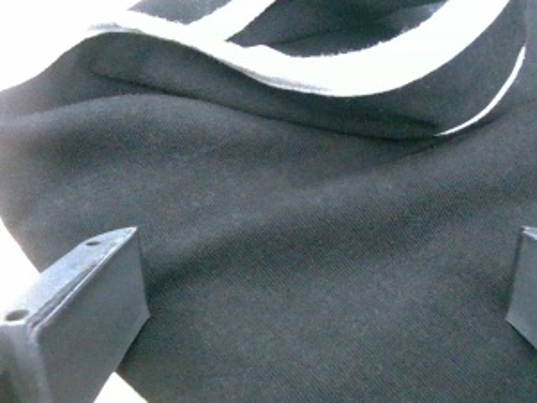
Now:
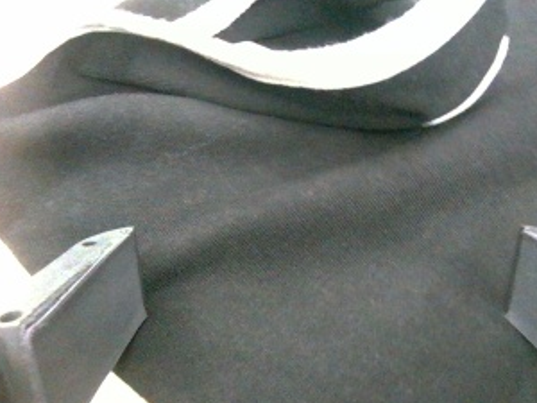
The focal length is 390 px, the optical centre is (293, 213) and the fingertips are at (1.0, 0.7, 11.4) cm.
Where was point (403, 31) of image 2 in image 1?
[418, 41]
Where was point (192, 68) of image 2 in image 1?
[205, 71]
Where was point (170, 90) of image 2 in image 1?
[183, 92]
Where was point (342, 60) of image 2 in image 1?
[356, 67]
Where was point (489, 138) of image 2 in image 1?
[503, 151]
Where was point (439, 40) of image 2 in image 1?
[453, 50]
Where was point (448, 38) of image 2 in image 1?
[463, 48]
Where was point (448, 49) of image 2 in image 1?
[462, 59]
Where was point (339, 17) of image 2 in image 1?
[354, 23]
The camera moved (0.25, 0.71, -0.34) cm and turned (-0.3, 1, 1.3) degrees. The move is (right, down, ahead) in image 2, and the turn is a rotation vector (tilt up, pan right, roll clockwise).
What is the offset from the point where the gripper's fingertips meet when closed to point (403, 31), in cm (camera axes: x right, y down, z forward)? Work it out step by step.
Match in image 1: (418, 41)
Lens distortion: small
Corrected for the turn = (418, 41) rotated by (0.3, -1, -1.3) degrees = (407, 37)
Shift in y = 37 - 31 = 6 px, too small to triangulate
Depth by eye ≈ 13.6 cm
Right of the camera = (x - centre x) · depth / focal length = (403 - 293) · 13.6 / 390 = 3.8 cm
Down from the camera = (y - centre y) · depth / focal length = (31 - 213) · 13.6 / 390 = -6.3 cm
Offset = (right, down, depth) - fingertips = (3.8, -6.3, 13.6) - (1.0, 0.7, 11.4) = (2.8, -7.0, 2.2) cm
Would the fingertips close on that exact spot? no
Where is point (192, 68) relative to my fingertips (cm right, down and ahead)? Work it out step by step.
Match in image 1: (205, 71)
Lens distortion: small
Corrected for the turn = (205, 71) rotated by (0.3, -1, -1.3) degrees = (194, 70)
Shift in x = 194 - 192 = 2 px, too small to triangulate
Depth by eye ≈ 13.1 cm
Right of the camera = (x - centre x) · depth / focal length = (192 - 293) · 13.1 / 390 = -3.4 cm
Down from the camera = (y - centre y) · depth / focal length = (68 - 213) · 13.1 / 390 = -4.9 cm
Offset = (right, down, depth) - fingertips = (-3.4, -4.9, 13.1) - (1.0, 0.7, 11.4) = (-4.4, -5.6, 1.7) cm
Would the fingertips close on that exact spot? no
